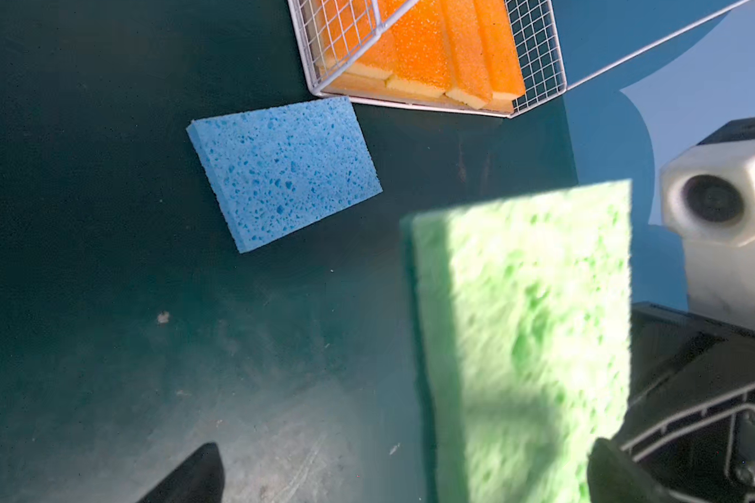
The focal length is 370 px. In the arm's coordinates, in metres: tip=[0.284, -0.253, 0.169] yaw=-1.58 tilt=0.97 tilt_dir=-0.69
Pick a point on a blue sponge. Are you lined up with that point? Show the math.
Blue sponge: at (285, 159)
Going straight down, the gripper lands at: (209, 390)
Offset right in the picture ≈ 0.025 m
Offset up in the picture ≈ 0.128 m
Picture right, in the arm's axes = (cos(yaw), sin(yaw)) = (cos(-1.58), sin(-1.58)) = (-0.009, -1.000)
Picture up, in the arm's axes = (-sin(yaw), cos(yaw)) = (1.000, -0.009)
Move = offset right · picture right + offset up · picture up = 0.025 · (-0.009, -1.000) + 0.128 · (1.000, -0.009) = (0.128, -0.026) m
New position = tip + move = (0.284, -0.253) + (0.128, -0.026) = (0.412, -0.279) m
Distance to move = √(0.128² + (-0.026)²) = 0.131 m
Lined up (within 0.02 m)? 0.131 ≥ 0.02, so no
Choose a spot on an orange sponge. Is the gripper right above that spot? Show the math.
Orange sponge: at (495, 27)
Going straight down, the gripper lands at: (209, 390)
Offset right in the picture ≈ 0.246 m
Offset up in the picture ≈ 0.337 m
Picture right, in the arm's axes = (cos(yaw), sin(yaw)) = (cos(-1.58), sin(-1.58)) = (-0.009, -1.000)
Picture up, in the arm's axes = (-sin(yaw), cos(yaw)) = (1.000, -0.009)
Move = offset right · picture right + offset up · picture up = 0.246 · (-0.009, -1.000) + 0.337 · (1.000, -0.009) = (0.335, -0.249) m
New position = tip + move = (0.284, -0.253) + (0.335, -0.249) = (0.619, -0.502) m
Distance to move = √(0.335² + (-0.249)²) = 0.417 m
Lined up (within 0.02 m)? 0.417 ≥ 0.02, so no
